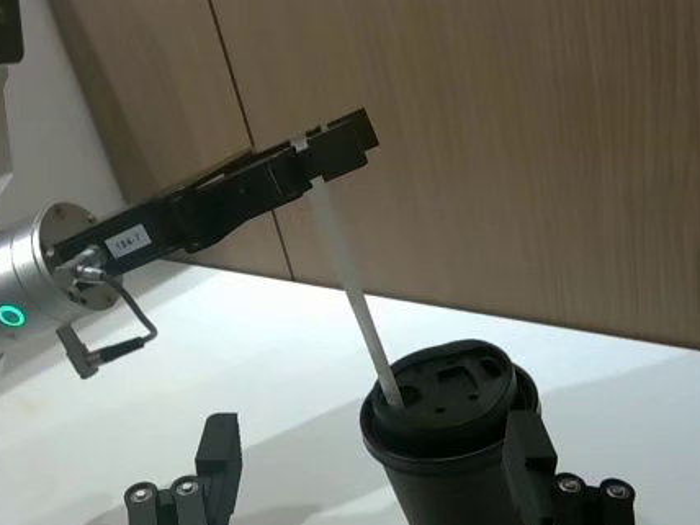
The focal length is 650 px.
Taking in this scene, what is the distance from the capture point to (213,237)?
0.265 metres

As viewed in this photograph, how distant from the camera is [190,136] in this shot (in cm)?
79.6

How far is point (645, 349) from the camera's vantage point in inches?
18.98

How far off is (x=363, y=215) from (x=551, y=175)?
0.213 meters

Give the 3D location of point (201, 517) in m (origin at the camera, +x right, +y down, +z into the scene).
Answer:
(-0.032, 0.055, 0.136)

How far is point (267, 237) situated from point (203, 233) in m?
0.524

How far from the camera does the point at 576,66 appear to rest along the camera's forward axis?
44.2cm

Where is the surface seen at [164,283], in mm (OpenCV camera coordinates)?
(-249, 29, 856)

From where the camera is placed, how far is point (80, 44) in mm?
870

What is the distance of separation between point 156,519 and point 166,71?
715mm

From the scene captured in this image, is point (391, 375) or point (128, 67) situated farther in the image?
point (128, 67)

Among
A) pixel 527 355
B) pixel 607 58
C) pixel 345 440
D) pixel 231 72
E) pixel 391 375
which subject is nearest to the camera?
pixel 391 375

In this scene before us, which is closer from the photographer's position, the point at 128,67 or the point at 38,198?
the point at 128,67

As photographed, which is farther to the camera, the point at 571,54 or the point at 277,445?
the point at 277,445

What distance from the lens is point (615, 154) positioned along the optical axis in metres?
0.451

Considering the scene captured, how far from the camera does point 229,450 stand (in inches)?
6.03

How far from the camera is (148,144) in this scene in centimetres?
87.5

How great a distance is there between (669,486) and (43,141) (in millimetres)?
862

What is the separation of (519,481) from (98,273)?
0.209 metres

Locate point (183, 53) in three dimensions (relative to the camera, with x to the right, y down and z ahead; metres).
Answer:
(-0.188, -0.236, 0.729)

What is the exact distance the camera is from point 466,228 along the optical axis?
56.8cm

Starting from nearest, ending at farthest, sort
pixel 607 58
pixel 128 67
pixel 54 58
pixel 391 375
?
1. pixel 391 375
2. pixel 607 58
3. pixel 128 67
4. pixel 54 58

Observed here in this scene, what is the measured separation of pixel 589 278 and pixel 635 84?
0.154 m
